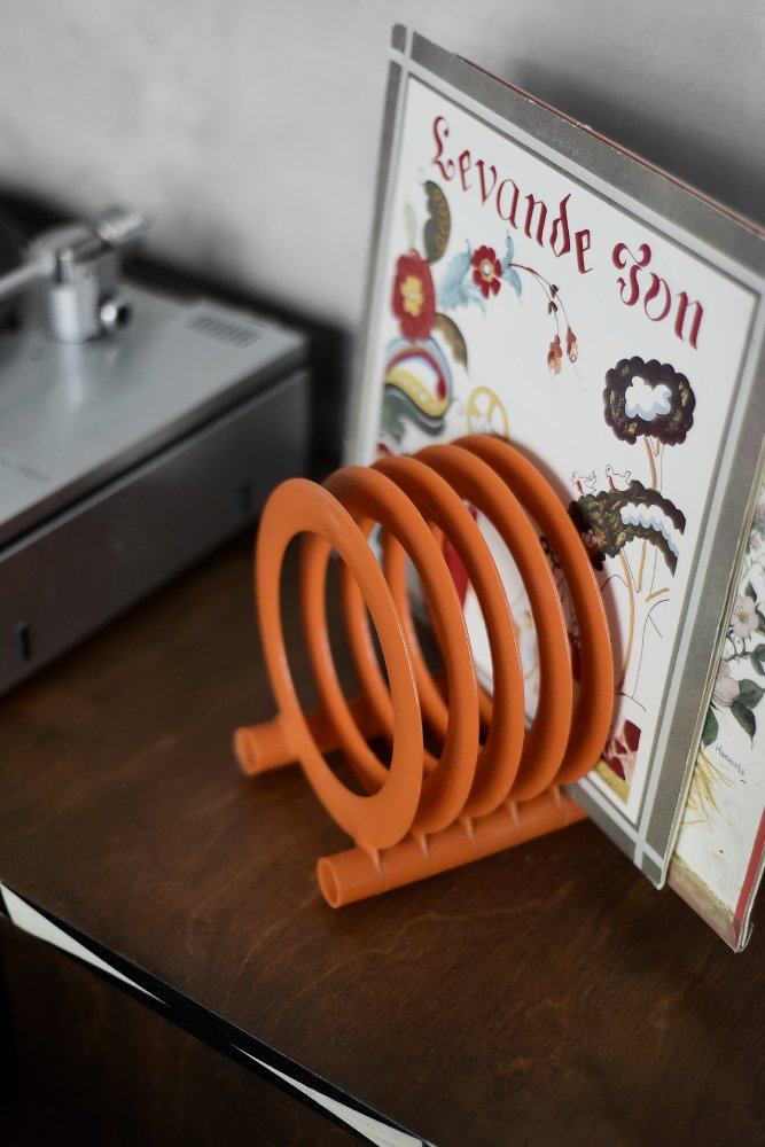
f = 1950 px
Please report the distance between the lens and the orange spiral coil at pixel 410,696.
about 0.813 m

In the real world, how wide is the orange spiral coil at pixel 410,696?
about 0.185 m

